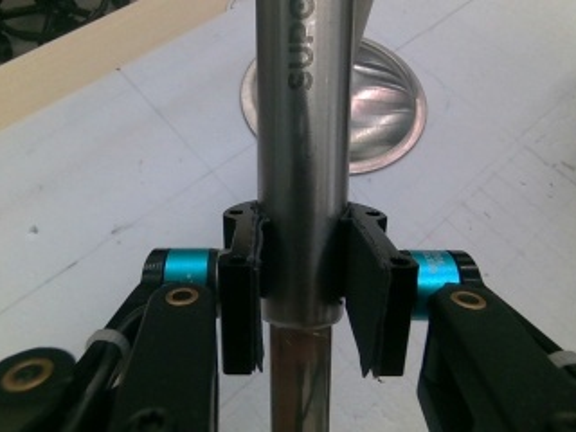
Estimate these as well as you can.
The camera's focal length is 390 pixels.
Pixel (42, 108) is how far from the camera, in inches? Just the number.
11.4

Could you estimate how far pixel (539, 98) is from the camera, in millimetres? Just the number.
335

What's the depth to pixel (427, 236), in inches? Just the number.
10.7

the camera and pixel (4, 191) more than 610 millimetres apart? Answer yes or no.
no

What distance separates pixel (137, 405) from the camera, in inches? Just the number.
1.8

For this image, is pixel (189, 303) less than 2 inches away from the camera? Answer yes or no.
no

